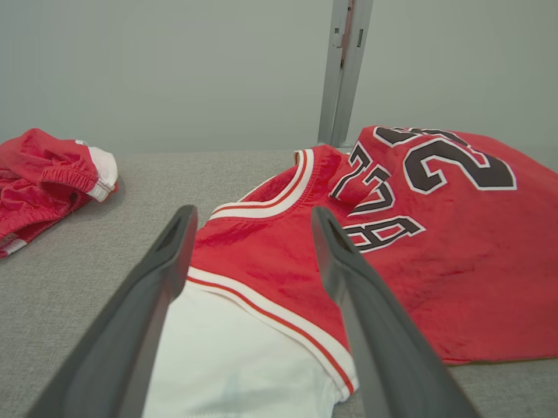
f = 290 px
Looking through the camera, the surface at (28, 71) is about 56.1 cm away.
Along the camera's viewing axis, the surface at (155, 264) is 7.3 cm out.
Of the surface at (163, 111) and the surface at (225, 332), the one sitting further away is the surface at (163, 111).
